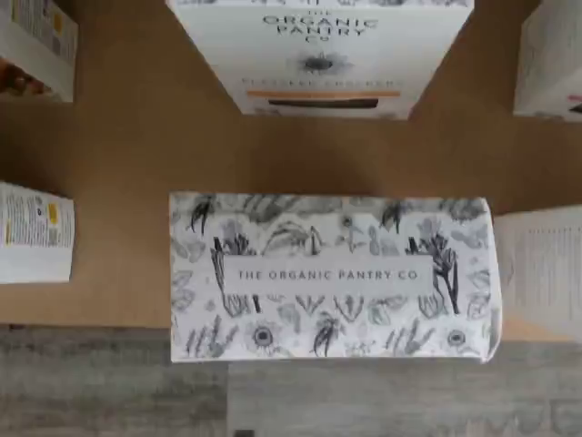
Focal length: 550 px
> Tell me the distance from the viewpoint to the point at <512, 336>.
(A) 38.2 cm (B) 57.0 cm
A
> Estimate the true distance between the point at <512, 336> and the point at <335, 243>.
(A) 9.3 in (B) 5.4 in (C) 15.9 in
A
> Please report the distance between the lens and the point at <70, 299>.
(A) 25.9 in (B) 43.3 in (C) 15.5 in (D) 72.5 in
C
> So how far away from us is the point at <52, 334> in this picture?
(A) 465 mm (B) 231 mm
A
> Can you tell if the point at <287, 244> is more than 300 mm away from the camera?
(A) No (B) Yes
A
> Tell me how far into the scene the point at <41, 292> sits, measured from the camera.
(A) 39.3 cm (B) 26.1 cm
A
